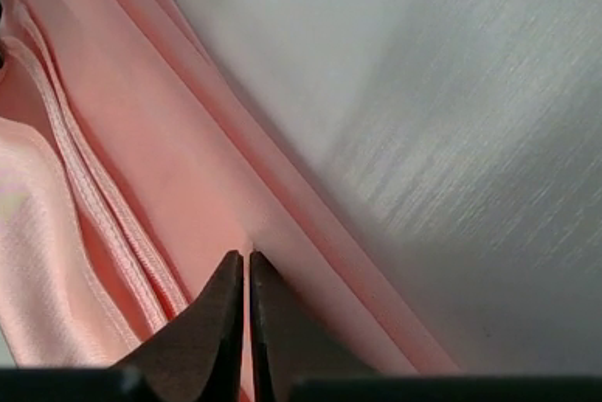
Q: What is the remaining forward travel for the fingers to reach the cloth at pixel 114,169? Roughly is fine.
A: Along the gripper's pointing direction, the cloth at pixel 114,169 lies ahead of the fingertips by 0.04 meters.
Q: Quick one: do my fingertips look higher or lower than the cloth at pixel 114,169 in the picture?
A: In the picture, the fingertips appear lower than the cloth at pixel 114,169.
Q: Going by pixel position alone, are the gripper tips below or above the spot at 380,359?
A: In the photo, the gripper tips are above the spot at 380,359.
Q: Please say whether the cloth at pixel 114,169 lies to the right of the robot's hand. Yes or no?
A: no
